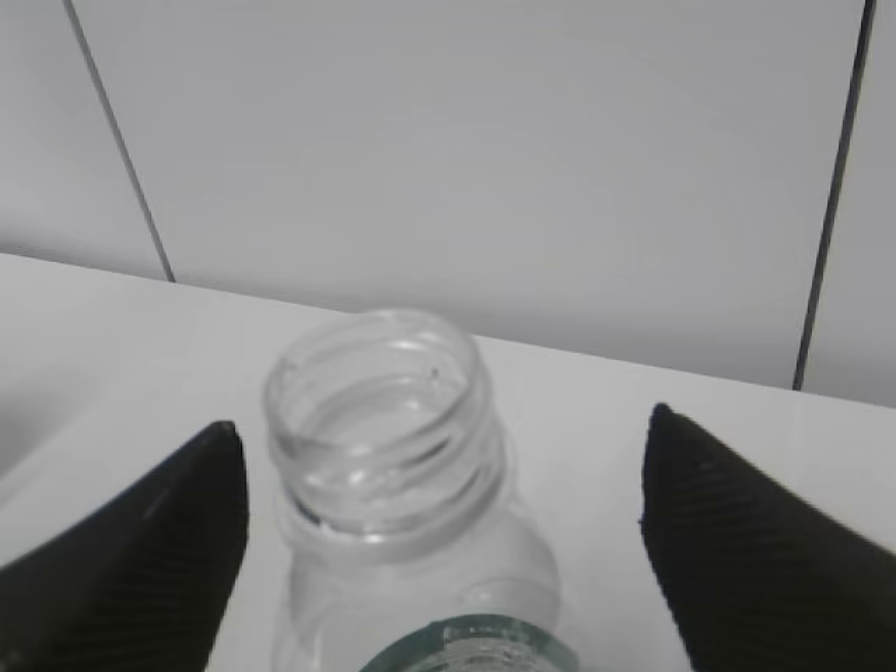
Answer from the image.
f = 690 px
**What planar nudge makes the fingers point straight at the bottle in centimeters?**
Slide 3.1 cm left and 12.8 cm down.

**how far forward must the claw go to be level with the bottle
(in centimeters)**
13.4 cm from the fingertips.

